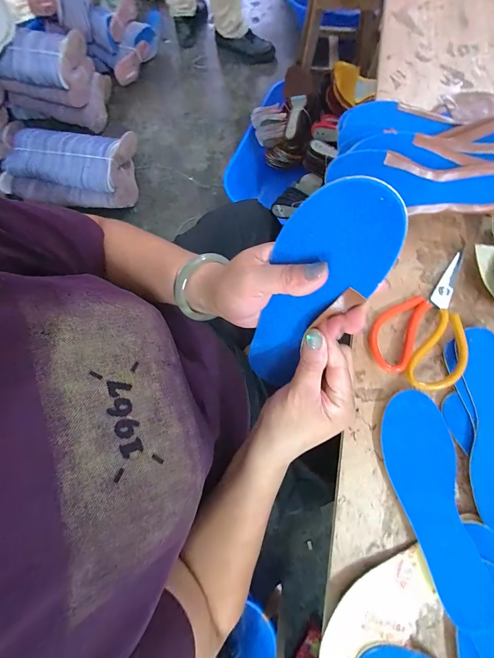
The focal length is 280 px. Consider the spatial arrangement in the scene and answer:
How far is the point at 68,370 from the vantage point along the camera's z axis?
0.20 m

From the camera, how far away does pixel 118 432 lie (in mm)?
205

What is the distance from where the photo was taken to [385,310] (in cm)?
34.3

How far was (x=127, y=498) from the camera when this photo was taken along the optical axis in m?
0.19

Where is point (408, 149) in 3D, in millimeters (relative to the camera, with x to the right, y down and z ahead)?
(190, -212, 288)

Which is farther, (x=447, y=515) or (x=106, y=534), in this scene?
(x=447, y=515)

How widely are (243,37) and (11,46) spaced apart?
0.90 m

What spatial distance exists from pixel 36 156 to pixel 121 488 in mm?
1344

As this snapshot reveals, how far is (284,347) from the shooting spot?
0.26 metres

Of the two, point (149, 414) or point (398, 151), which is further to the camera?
point (398, 151)

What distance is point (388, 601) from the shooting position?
0.31 m

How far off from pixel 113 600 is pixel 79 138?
4.415 feet

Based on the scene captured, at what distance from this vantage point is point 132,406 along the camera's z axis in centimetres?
21.4

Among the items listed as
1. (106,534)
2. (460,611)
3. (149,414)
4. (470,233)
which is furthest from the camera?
(470,233)

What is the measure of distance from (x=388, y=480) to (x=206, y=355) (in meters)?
0.26

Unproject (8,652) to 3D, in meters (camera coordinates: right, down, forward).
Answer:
(-0.099, 0.135, 0.147)

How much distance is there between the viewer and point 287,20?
1.23 m

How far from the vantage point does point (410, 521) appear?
1.030 feet

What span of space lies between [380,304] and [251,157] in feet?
3.21

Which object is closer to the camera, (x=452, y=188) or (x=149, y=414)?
(x=149, y=414)

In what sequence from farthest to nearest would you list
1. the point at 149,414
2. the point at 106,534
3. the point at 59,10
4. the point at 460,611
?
the point at 59,10 → the point at 460,611 → the point at 149,414 → the point at 106,534

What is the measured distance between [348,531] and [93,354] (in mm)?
325

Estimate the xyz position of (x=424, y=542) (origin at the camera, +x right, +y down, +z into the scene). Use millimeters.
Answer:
(194, 226, 306)
